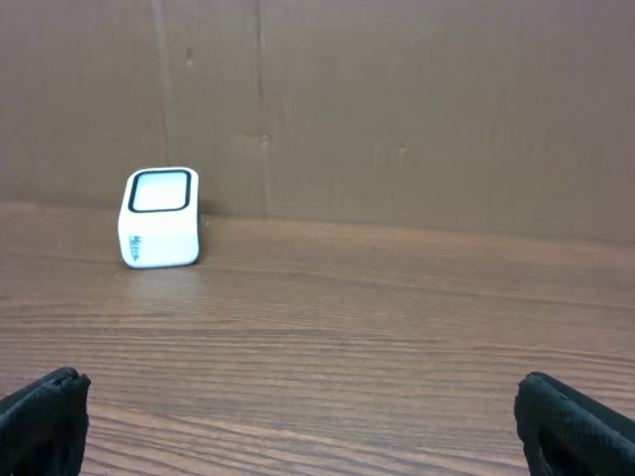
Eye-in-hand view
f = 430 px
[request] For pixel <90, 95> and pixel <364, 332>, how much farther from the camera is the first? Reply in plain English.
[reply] Behind pixel <364, 332>, at a greater camera distance, sits pixel <90, 95>, by 21.5 cm.
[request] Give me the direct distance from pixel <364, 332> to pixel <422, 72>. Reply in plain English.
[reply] Pixel <422, 72> lies at a distance from pixel <364, 332> of about 33.9 cm.
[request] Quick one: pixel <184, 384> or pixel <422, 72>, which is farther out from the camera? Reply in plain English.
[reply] Between pixel <422, 72> and pixel <184, 384>, the more distant from the lens is pixel <422, 72>.
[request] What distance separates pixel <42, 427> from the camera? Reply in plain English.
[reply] From the lens, pixel <42, 427> is about 7.9 cm away.
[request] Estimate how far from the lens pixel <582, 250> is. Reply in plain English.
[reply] Pixel <582, 250> has a depth from the camera of 57.3 cm.
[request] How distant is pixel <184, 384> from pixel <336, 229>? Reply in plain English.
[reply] The estimated distance from pixel <184, 384> to pixel <336, 229> is 33.6 cm.
